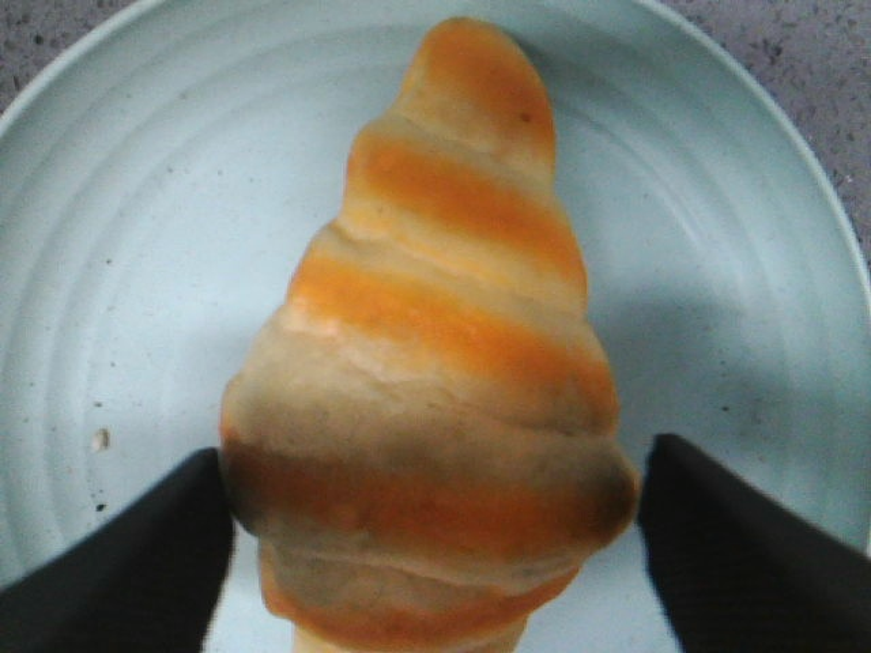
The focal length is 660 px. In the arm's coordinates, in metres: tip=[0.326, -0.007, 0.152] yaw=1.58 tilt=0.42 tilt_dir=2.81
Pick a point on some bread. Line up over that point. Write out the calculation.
Bread: pixel (428, 470)
Where the gripper would land: (444, 493)
Gap right in the picture ≈ -0.004 m
Gap up in the picture ≈ 0.005 m
Picture right, in the arm's axes = (cos(yaw), sin(yaw)) = (cos(1.58), sin(1.58)) = (-0.009, 1.000)
Picture up, in the arm's axes = (-sin(yaw), cos(yaw)) = (-1.000, -0.009)
Move = gap right · picture right + gap up · picture up = -0.004 · (-0.009, 1.000) + 0.005 · (-1.000, -0.009) = (-0.005, -0.004) m
New position = tip + move = (0.326, -0.007) + (-0.005, -0.004) = (0.321, -0.011) m
Length of the move = √((-0.005)² + (-0.004)²) = 0.006 m
Already lined up (within 0.02 m)? 0.006 < 0.02, so yes
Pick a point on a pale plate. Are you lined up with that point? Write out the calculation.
Pale plate: pixel (173, 155)
Where the gripper would land: (444, 493)
Gap right in the picture ≈ -0.052 m
Gap up in the picture ≈ 0.067 m
Picture right, in the arm's axes = (cos(yaw), sin(yaw)) = (cos(1.58), sin(1.58)) = (-0.009, 1.000)
Picture up, in the arm's axes = (-sin(yaw), cos(yaw)) = (-1.000, -0.009)
Move = gap right · picture right + gap up · picture up = -0.052 · (-0.009, 1.000) + 0.067 · (-1.000, -0.009) = (-0.067, -0.053) m
New position = tip + move = (0.326, -0.007) + (-0.067, -0.053) = (0.259, -0.060) m
Length of the move = √((-0.067)² + (-0.053)²) = 0.085 m
Lined up (within 0.02 m)? 0.085 ≥ 0.02, so no
